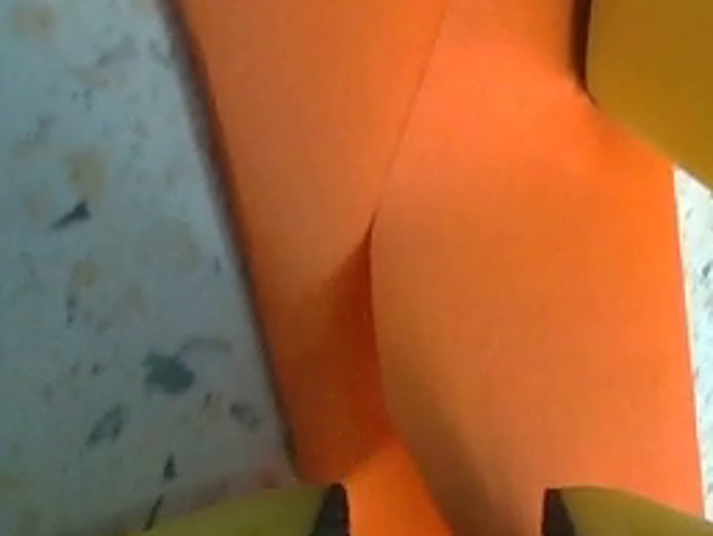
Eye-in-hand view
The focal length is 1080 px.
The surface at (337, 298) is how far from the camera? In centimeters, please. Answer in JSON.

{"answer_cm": 9.5}

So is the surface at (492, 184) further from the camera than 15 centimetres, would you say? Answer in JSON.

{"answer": false}

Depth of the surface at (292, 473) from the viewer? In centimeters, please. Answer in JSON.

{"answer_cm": 10.0}

